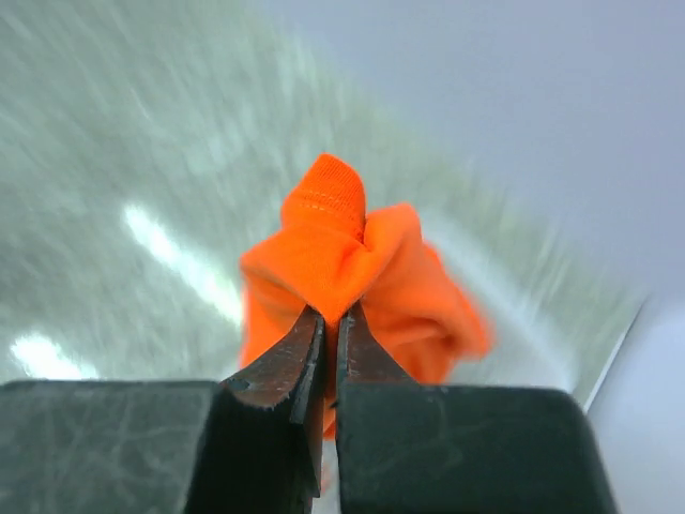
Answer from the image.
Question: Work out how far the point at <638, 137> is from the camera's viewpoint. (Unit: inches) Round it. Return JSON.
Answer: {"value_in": 19}

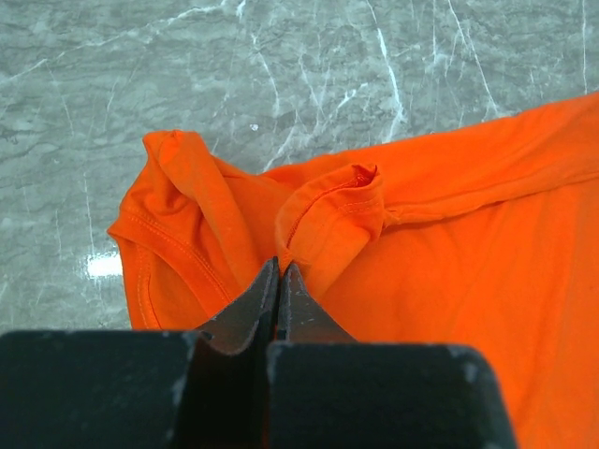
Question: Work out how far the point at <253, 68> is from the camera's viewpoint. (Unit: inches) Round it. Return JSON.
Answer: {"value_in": 13}

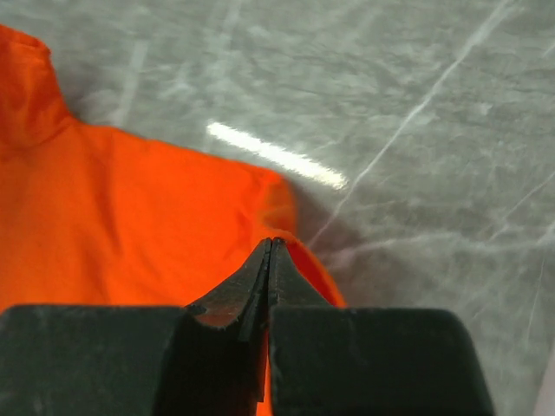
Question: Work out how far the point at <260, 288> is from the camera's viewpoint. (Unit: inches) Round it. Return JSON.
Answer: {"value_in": 4}

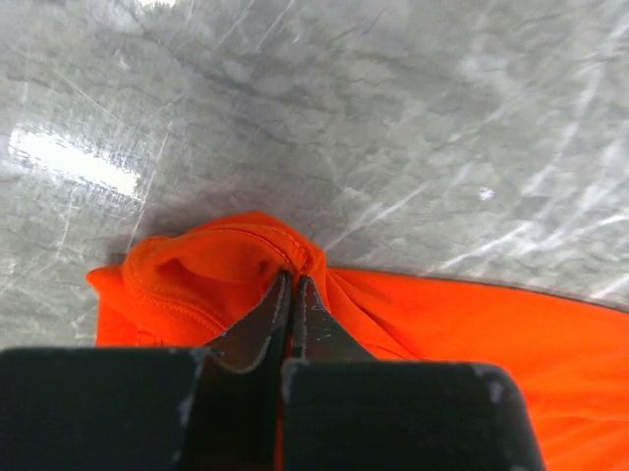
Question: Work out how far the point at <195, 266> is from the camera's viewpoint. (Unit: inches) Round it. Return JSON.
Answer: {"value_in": 6}

